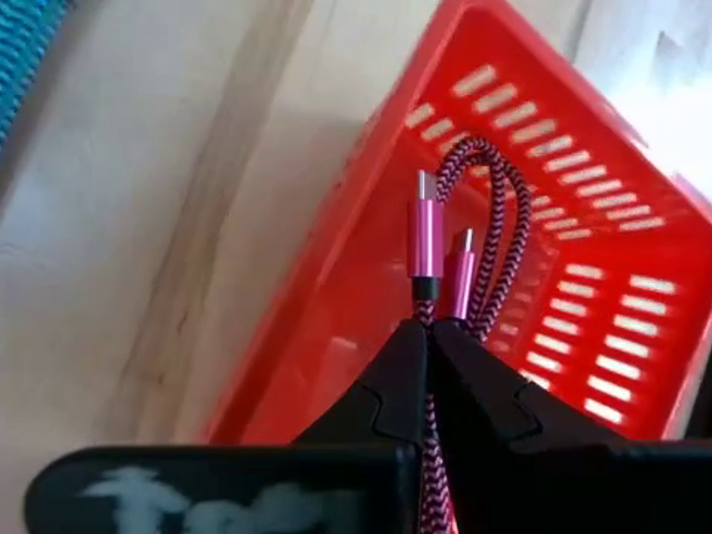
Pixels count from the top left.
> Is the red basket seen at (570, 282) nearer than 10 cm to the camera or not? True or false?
False.
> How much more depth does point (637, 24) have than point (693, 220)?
5.5 cm.
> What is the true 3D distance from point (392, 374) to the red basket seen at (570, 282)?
11.2 cm.
